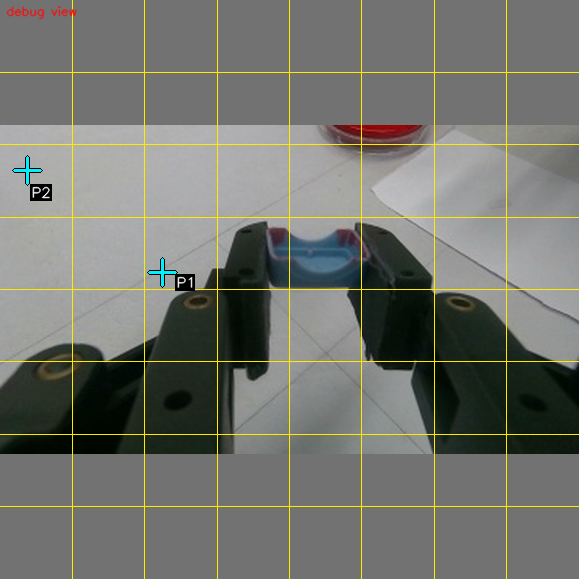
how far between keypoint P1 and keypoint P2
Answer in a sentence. The distance is about 14.4 cm.
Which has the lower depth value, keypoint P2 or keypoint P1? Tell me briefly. Keypoint P1, I think.
